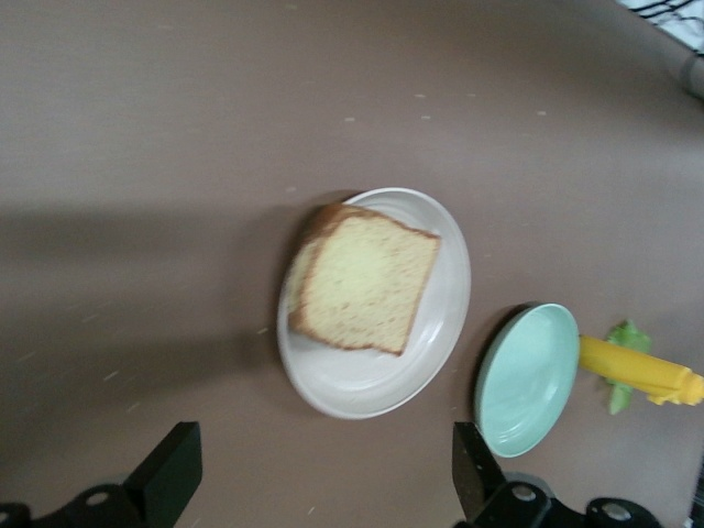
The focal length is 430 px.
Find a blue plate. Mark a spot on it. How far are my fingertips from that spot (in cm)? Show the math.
Where the fingertips would meet: at (328, 429), depth ~ 16.4 cm
Blue plate: at (529, 367), depth ~ 55.1 cm
Ahead = object depth - fingertip depth = 55.1 - 16.4 = 38.7 cm
Right of the fingertips ~ 23.6 cm
Down from the fingertips ~ 6.7 cm
Distance = sqrt(ahead**2 + right**2 + down**2) = sqrt(38.7**2 + 23.6**2 + 6.7**2) = 45.8 cm
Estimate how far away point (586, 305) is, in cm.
62.0
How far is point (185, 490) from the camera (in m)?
0.136
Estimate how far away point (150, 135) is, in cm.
25.7
